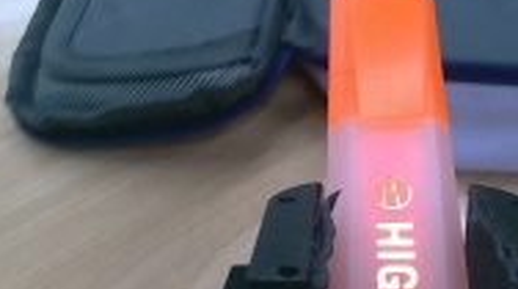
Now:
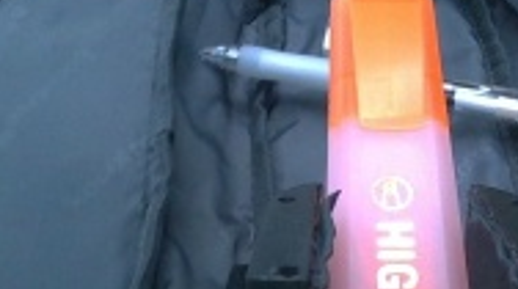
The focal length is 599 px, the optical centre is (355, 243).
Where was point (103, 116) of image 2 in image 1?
out of view
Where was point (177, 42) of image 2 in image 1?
out of view
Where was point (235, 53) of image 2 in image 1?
out of view
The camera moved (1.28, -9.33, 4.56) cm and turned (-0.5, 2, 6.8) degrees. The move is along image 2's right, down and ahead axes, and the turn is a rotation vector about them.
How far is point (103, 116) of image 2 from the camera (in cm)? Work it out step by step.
Same point in image 1: out of view, so can't triangulate
Estimated depth ≈ 19.2 cm
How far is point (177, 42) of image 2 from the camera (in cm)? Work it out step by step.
Same point in image 1: out of view, so can't triangulate
Estimated depth ≈ 21.0 cm
